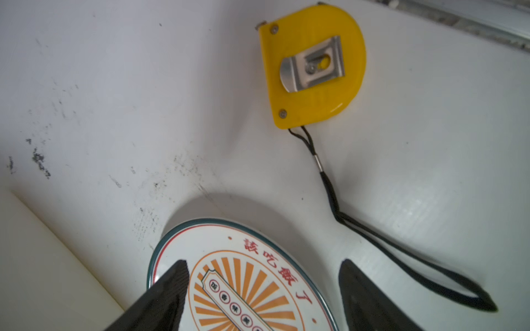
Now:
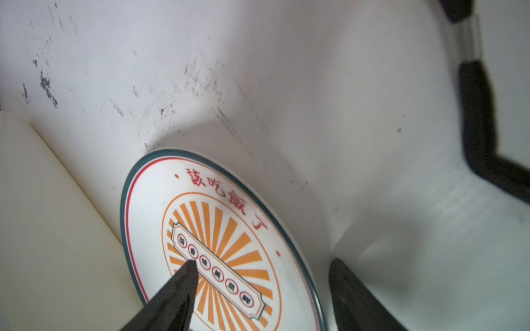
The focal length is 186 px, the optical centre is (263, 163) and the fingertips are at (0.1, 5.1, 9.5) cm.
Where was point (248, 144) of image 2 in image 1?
[221, 207]
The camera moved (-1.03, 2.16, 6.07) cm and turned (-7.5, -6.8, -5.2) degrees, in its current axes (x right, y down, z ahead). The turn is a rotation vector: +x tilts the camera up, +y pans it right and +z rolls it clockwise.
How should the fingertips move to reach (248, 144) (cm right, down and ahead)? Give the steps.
Same point in image 1: (221, 207)
Lens distortion: small, but non-square pixels can throw off triangulation
Depth by eye ≈ 10.7 cm
Right of the camera = (x - centre x) · depth / focal length = (248 - 263) · 10.7 / 186 = -0.9 cm
Down from the camera = (y - centre y) · depth / focal length = (144 - 163) · 10.7 / 186 = -1.1 cm
From the fingertips = (right, down, depth) - fingertips = (-0.9, -1.1, 10.7) - (0.1, 5.1, 9.5) = (-1.0, -6.2, 1.2) cm
Between the fingers? no
